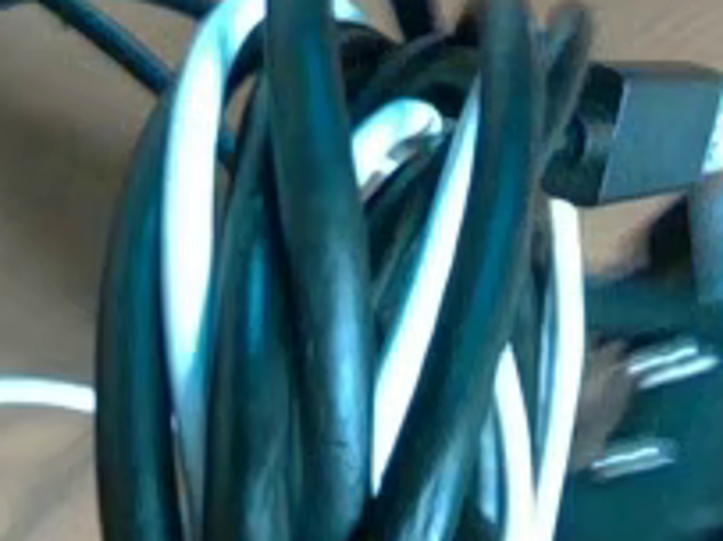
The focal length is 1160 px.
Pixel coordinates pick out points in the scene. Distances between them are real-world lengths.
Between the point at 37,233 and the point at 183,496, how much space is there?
27.1 cm

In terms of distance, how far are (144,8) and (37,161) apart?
0.07 meters

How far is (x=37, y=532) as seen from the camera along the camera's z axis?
30.5 cm

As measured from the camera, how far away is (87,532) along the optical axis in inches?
12.34

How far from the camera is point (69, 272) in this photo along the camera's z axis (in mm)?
331

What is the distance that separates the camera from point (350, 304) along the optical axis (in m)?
0.07

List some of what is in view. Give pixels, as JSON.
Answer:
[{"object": "knotted cables", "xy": [325, 411]}]

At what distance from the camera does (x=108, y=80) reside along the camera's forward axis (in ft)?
1.17

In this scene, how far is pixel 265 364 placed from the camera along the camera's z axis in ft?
0.23

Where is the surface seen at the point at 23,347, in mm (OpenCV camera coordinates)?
(-95, 21, 316)

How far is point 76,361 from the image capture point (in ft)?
1.07

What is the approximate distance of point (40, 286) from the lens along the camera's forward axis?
0.32 metres

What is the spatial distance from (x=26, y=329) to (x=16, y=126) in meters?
0.06

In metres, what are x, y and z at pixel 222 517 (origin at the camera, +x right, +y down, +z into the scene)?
(-0.008, 0.014, 0.068)
